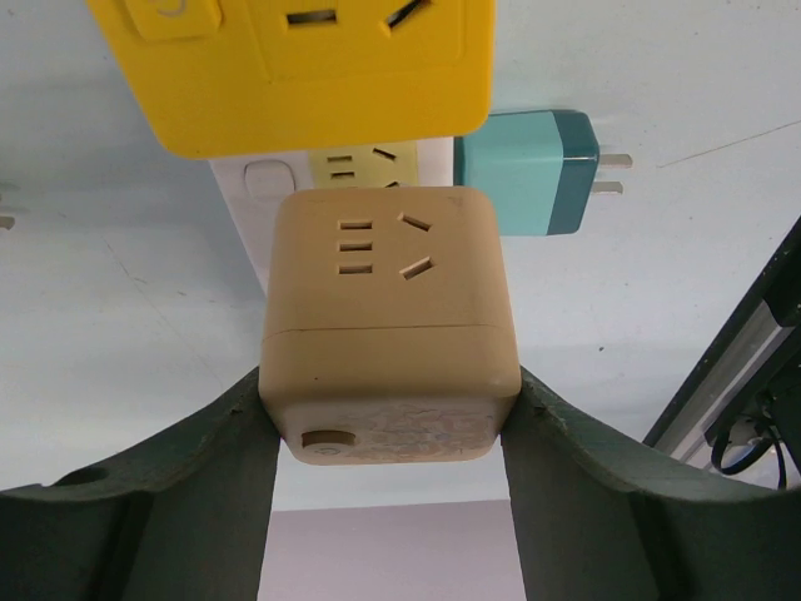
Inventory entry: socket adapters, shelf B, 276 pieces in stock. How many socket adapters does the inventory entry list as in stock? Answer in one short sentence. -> The entry lists 276 pieces in stock.
I want to know how far the teal charger at pixel (x=525, y=172) is from the item at pixel (x=293, y=69). Roughly is fine. -> A straight line from the teal charger at pixel (x=525, y=172) to the item at pixel (x=293, y=69) would be 5 inches long.
between the teal charger at pixel (x=525, y=172) and the item at pixel (x=293, y=69) which is further from camera -> Comparing the item at pixel (x=293, y=69) and the teal charger at pixel (x=525, y=172), the more distant object is the teal charger.
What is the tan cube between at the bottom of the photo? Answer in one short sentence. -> The tan cube is between the two dark gripper fingers.
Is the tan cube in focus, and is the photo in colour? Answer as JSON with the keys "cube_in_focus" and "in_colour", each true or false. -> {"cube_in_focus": true, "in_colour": true}
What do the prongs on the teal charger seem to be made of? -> Metal
gripper aperture needed for the tan cube adapter at pixel (x=387, y=313)? Roughly is fine. -> Measured across, the tan cube adapter at pixel (x=387, y=313) comes to 2 inches.
